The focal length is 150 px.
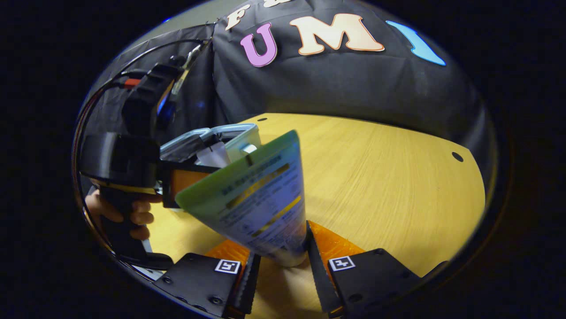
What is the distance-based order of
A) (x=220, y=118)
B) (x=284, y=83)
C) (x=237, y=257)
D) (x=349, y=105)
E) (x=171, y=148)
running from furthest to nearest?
(x=220, y=118), (x=284, y=83), (x=349, y=105), (x=171, y=148), (x=237, y=257)

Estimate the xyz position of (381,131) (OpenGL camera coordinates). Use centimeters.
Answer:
(33.7, 12.5, -38.6)

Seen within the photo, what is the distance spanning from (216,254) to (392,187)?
273mm

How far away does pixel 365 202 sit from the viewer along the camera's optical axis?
0.623 feet

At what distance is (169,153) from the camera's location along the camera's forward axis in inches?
13.39

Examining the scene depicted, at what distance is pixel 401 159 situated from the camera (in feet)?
0.81

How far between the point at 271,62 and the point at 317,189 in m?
0.73

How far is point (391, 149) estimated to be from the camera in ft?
0.94

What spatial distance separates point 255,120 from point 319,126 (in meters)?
0.40

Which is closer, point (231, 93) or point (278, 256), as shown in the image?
point (278, 256)

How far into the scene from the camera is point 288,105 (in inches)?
27.54

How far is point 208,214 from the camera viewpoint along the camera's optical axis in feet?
0.14

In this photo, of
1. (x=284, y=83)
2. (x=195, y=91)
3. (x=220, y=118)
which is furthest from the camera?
(x=220, y=118)

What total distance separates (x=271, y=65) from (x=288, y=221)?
2.602 feet

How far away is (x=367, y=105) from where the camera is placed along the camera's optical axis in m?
0.45

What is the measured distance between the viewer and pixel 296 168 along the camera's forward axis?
6.3 centimetres

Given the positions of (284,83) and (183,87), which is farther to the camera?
(183,87)

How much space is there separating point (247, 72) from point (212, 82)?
0.42 meters

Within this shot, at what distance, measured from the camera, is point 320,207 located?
207 mm

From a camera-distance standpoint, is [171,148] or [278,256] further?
[171,148]

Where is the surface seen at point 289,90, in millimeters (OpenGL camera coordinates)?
(33, 419, -627)

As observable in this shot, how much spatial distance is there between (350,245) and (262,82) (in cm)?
86.3

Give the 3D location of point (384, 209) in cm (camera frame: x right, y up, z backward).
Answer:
(15.5, -7.9, -16.4)
